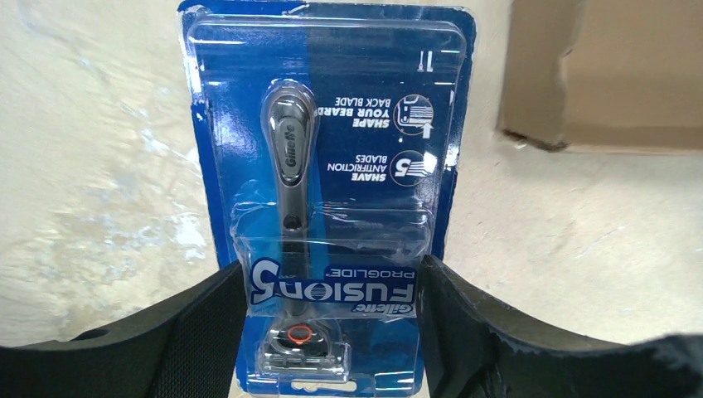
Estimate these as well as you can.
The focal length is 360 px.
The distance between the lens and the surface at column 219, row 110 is 11 centimeters.
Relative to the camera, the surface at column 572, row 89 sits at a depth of 20 centimeters.
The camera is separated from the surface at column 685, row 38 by 19 centimeters.
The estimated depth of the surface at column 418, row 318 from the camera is 14 centimeters.
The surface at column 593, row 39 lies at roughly 19 centimeters from the camera.
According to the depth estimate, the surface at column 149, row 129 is 21 centimeters from the camera.
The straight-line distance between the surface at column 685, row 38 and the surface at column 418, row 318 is 21 centimeters.
